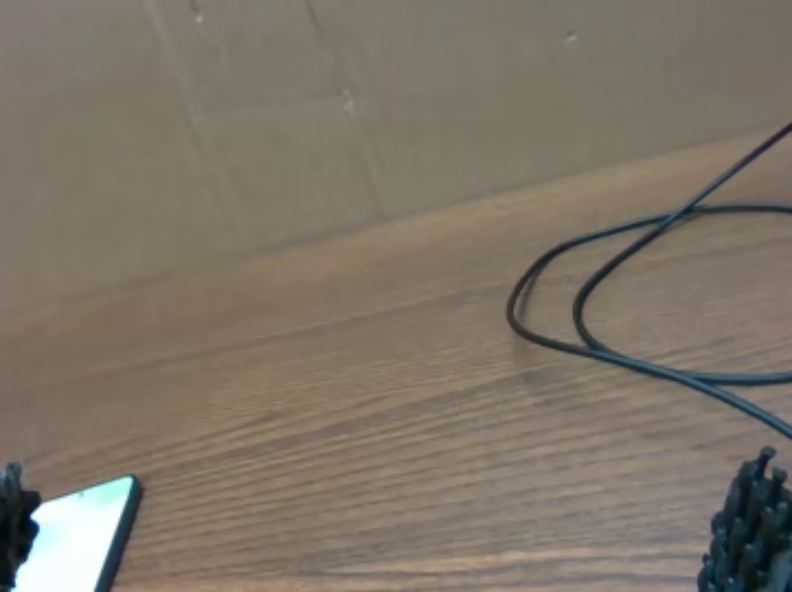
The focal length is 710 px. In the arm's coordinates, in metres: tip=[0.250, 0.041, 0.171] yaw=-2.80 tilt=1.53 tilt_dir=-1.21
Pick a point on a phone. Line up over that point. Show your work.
Phone: pixel (64, 577)
Spot straight below the gripper: below the image
Offset right in the image ≈ -0.236 m
Offset up in the image ≈ 0.181 m
Image right, in the arm's axes = (cos(yaw), sin(yaw)) = (cos(-2.80), sin(-2.80)) = (-0.942, -0.335)
Image up, in the arm's axes = (-sin(yaw), cos(yaw)) = (0.335, -0.942)
Move = offset right · image right + offset up · image up = -0.236 · (-0.942, -0.335) + 0.181 · (0.335, -0.942) = (0.283, -0.091) m
Goal = tip + move = (0.250, 0.041) + (0.283, -0.091) = (0.533, -0.050) m
Length of the move = √(0.283² + (-0.091)²) = 0.297 m
Lined up already (within 0.02 m)? 0.297 ≥ 0.02, so no
